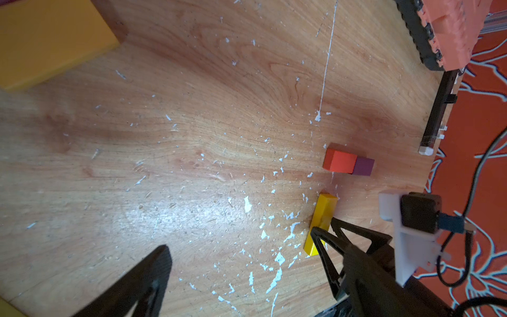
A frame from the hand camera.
In the gripper's frame, the large yellow block at (49, 41) sits relative to its pointing line, up or down, at 9.6 centimetres up.
The approach-axis offset between the TCP and the large yellow block at (49, 41) is 4.8 centimetres.
To reach the large yellow block at (49, 41), the hand has to go left.
